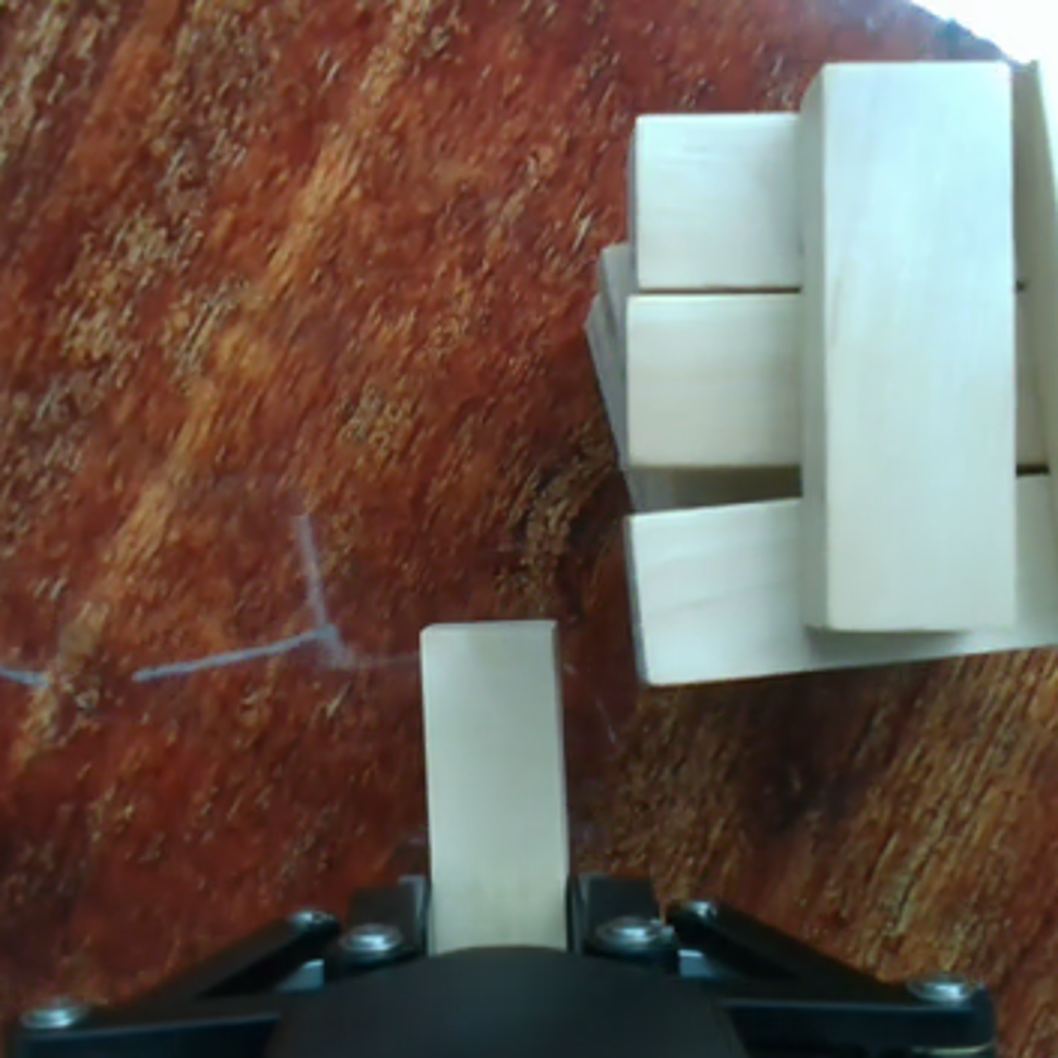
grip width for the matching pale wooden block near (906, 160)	3 centimetres
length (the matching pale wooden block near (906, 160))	8 centimetres
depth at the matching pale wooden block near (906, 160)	18 centimetres
